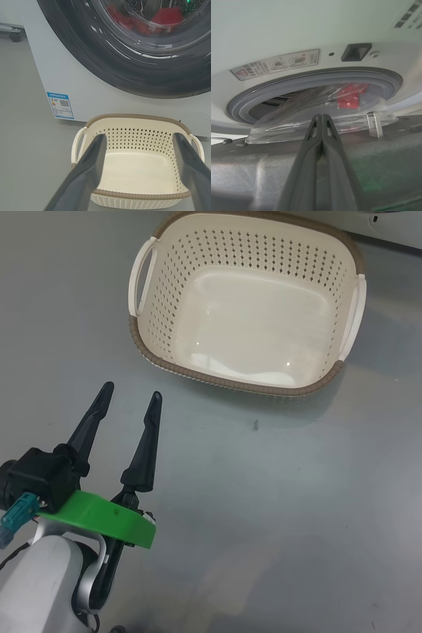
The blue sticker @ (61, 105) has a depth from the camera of 54.4 cm.
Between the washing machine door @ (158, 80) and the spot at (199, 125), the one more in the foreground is the washing machine door @ (158, 80).
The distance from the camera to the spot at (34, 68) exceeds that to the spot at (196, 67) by 54.5 cm.
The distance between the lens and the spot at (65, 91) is 50.4 cm.
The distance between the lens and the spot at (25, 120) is 62.7 cm.
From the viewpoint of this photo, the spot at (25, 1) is 37.8 cm away.
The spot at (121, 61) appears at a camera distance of 36.9 cm.
